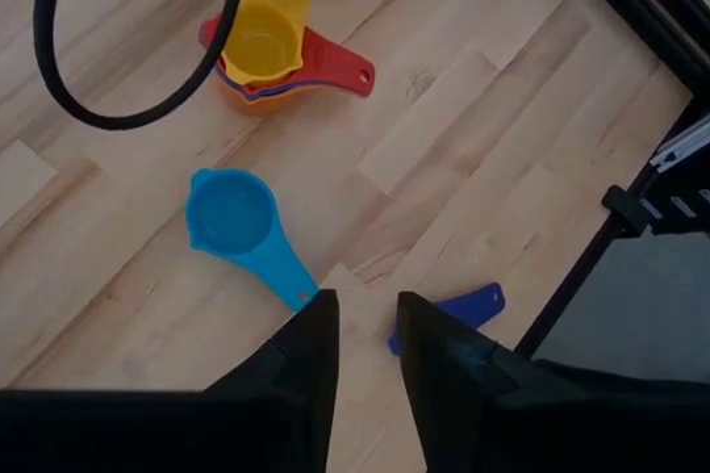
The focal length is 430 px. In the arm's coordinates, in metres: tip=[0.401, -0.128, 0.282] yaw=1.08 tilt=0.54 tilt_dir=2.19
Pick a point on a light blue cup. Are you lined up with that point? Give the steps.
Light blue cup: at (232, 214)
Going straight down, the gripper lands at: (267, 300)
Gap right in the image ≈ -0.035 m
Gap up in the image ≈ 0.073 m
Image right, in the arm's axes = (cos(yaw), sin(yaw)) = (cos(1.08), sin(1.08)) = (0.471, 0.882)
Image up, in the arm's axes = (-sin(yaw), cos(yaw)) = (-0.882, 0.471)
Move = gap right × image right + gap up × image up = -0.035 × (0.471, 0.882) + 0.073 × (-0.882, 0.471) = (-0.081, 0.004) m
New position = tip + move = (0.401, -0.128) + (-0.081, 0.004) = (0.320, -0.124) m
Distance to move = √((-0.081)² + 0.004²) = 0.081 m
Lined up (within 0.02 m)? 0.081 ≥ 0.02, so no
